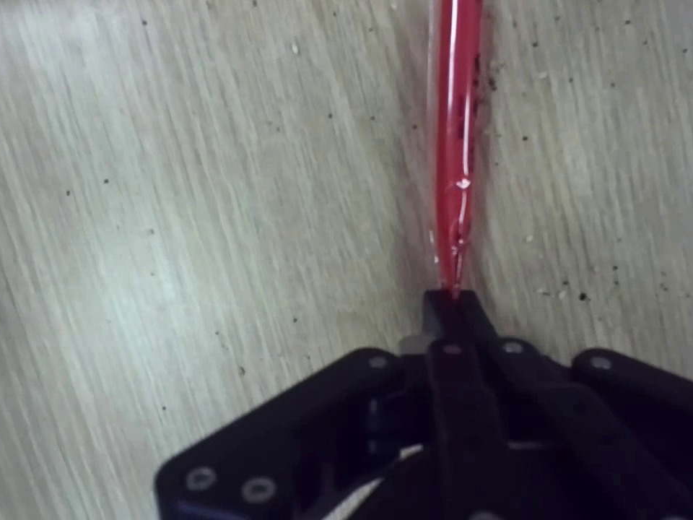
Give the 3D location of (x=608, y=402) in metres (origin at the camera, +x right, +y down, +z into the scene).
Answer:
(0.056, 0.031, 0.113)

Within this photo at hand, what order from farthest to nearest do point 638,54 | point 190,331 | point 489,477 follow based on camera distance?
point 190,331, point 638,54, point 489,477

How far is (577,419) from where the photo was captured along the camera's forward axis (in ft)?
0.306

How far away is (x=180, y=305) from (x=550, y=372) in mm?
121

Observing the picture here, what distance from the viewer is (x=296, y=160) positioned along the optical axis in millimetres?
169

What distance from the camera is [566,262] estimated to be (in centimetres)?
16.9

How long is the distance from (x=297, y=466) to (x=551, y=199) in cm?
11.7

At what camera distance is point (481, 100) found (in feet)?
0.532

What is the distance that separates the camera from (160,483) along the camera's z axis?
8.3 cm

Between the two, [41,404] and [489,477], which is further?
[41,404]

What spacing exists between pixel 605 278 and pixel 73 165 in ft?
0.578

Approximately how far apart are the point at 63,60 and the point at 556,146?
15.6 centimetres

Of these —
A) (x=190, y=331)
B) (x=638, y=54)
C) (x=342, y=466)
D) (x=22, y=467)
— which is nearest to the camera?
(x=342, y=466)

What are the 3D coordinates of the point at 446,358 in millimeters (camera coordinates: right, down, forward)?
(23, 23, 122)

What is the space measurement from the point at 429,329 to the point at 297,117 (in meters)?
0.077

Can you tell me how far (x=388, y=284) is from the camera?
174 millimetres

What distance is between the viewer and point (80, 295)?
0.185 metres

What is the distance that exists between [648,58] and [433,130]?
0.067m

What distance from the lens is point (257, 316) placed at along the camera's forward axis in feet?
0.590

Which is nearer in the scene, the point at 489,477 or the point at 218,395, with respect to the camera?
the point at 489,477

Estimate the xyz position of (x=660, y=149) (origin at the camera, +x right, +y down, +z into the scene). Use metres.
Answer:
(0.096, -0.034, 0.161)

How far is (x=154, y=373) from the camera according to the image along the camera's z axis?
189 millimetres

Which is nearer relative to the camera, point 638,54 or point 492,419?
point 492,419
